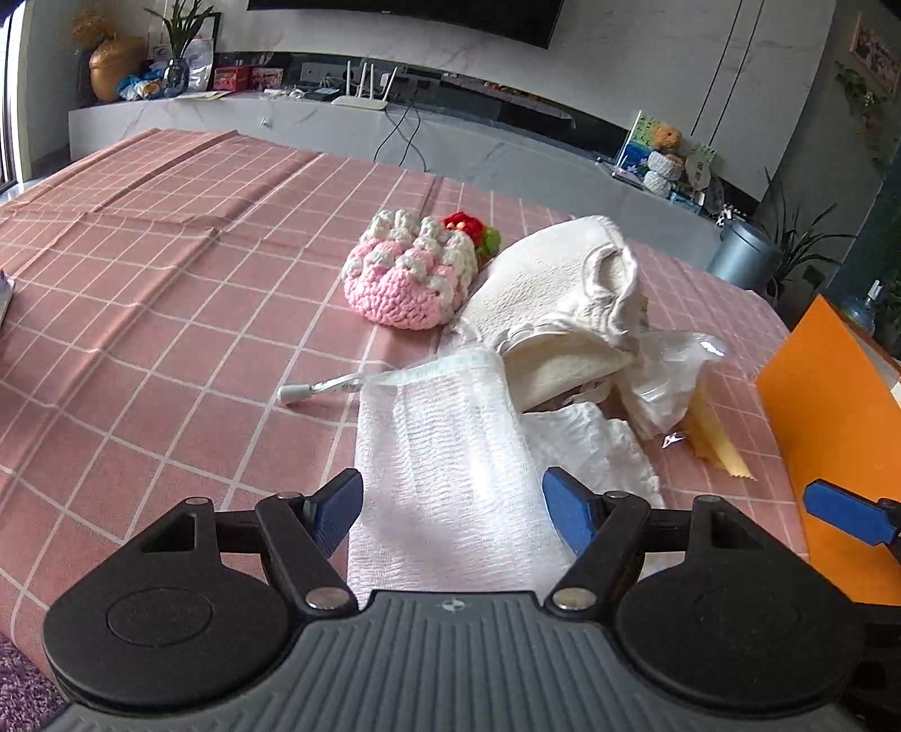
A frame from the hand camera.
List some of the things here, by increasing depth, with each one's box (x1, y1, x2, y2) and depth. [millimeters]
- white gauze cloth: [347, 348, 573, 604], 160 mm
- white gauze cloth: [521, 403, 664, 508], 194 mm
- white gauze cloth: [445, 216, 641, 412], 205 mm
- clear plastic bag: [614, 331, 726, 440], 209 mm
- pink crochet cupcake: [341, 210, 478, 330], 245 mm
- red crochet flower: [443, 211, 485, 248], 297 mm
- gray trash can: [707, 218, 782, 291], 1213 mm
- white wifi router: [331, 61, 397, 111], 1284 mm
- green potted plant: [758, 171, 856, 304], 1456 mm

